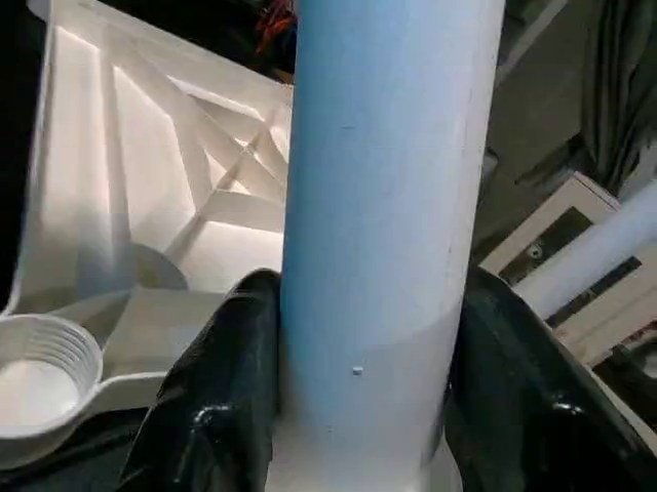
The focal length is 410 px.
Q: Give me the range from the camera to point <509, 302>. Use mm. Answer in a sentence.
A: The depth is 80 millimetres.
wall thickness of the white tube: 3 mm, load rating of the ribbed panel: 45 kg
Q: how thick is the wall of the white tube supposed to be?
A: the tube's wall is listed as 3 mm thick.
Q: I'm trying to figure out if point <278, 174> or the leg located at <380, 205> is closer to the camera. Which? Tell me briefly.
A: the leg located at <380, 205>
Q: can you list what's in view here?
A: there's a pale tube between two black gripper fingers, a white ribbed plastic panel with a round socket, another white tube, a boxy off-white thing with dark slots, and some dark fabric-like stuff in the background.
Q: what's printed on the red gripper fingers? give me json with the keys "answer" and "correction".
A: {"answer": null, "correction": "the gripper fingers are black, not red, and no printing is visible on them"}
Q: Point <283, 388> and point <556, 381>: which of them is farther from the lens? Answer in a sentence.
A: The more distant is point <283, 388>.
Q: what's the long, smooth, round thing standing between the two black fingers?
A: it's a white plastic-looking tube, maybe a leg for a shelf.
